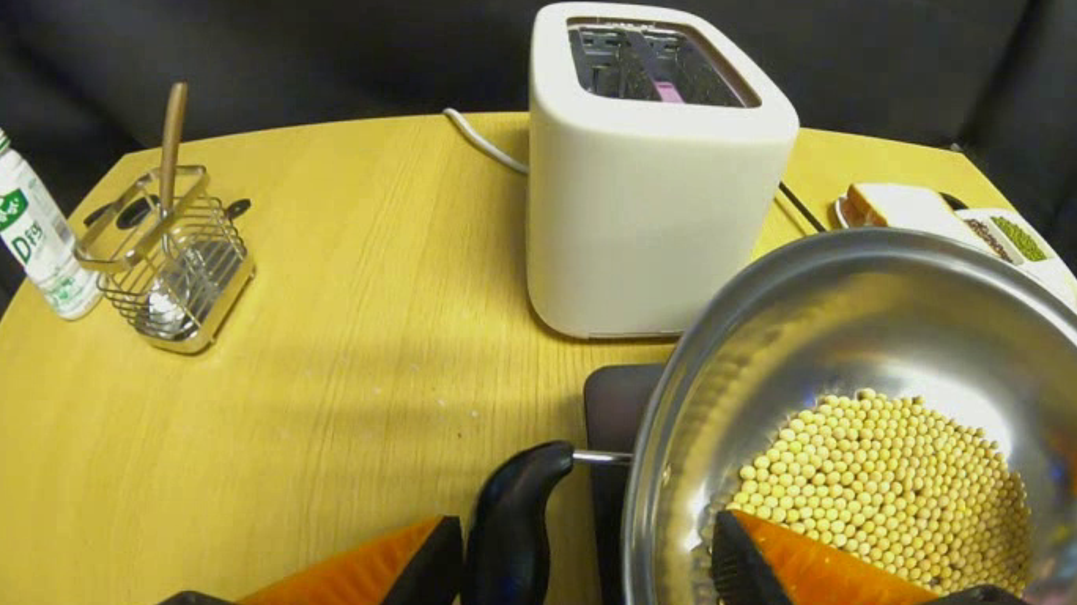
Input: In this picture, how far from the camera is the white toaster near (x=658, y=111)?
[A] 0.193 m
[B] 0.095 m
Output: A
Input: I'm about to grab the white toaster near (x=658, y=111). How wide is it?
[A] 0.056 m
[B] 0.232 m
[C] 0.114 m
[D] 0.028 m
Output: C
